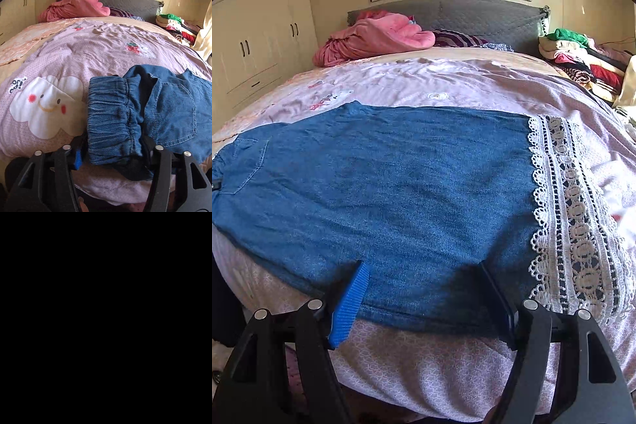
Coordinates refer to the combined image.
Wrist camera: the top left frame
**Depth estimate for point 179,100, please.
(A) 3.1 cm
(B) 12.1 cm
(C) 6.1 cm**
B

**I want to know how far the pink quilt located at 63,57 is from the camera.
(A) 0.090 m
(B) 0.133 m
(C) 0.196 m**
C

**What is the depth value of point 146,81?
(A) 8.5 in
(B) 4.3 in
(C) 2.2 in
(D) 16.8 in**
B

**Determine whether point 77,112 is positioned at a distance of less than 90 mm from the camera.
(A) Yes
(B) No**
B

